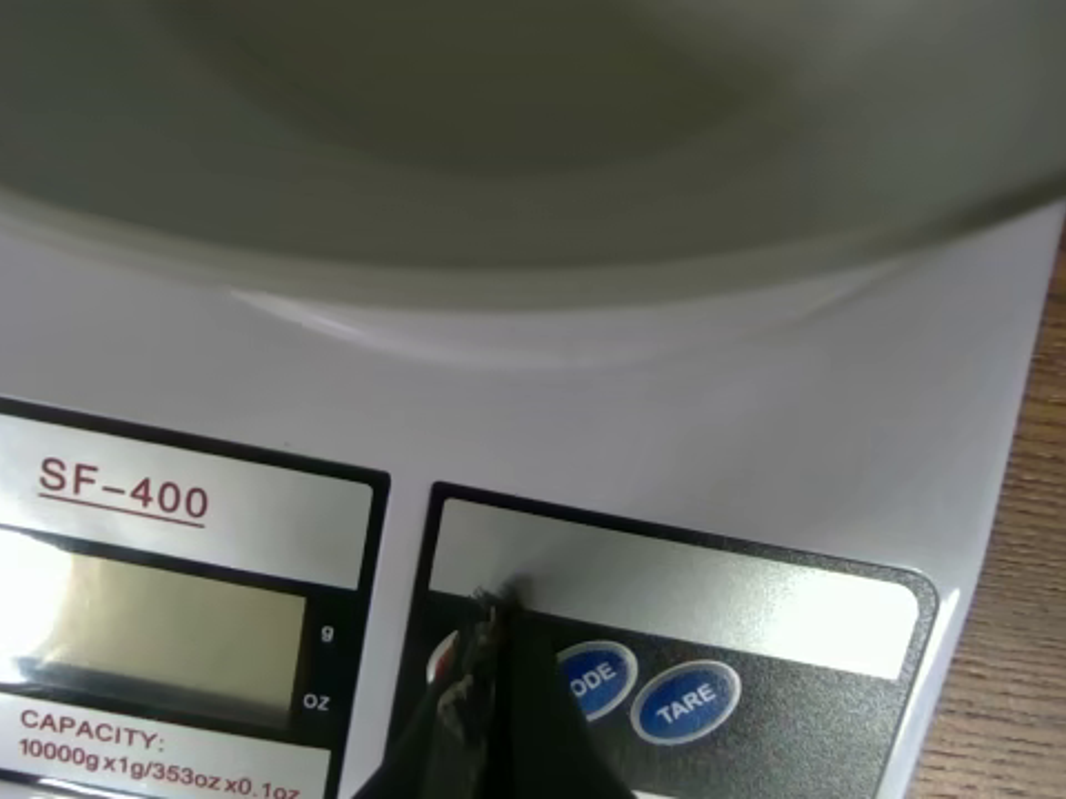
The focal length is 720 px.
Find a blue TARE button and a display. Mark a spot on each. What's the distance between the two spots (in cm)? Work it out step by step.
Blue TARE button: pixel (689, 704), depth ≈ 9.9 cm
Display: pixel (105, 622), depth ≈ 9.9 cm
Gap across the image ≈ 8.2 cm
Depth gap = 9.9 - 9.9 = 0.0 cm
Straight-line distance = √(gap across the image² + depth gap²) = √(8.2² + 0.0²) = 8.2 cm
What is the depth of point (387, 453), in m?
0.09
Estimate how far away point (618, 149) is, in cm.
9.8
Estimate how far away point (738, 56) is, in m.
0.10
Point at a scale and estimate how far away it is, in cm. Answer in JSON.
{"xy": [469, 380], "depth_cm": 9.3}
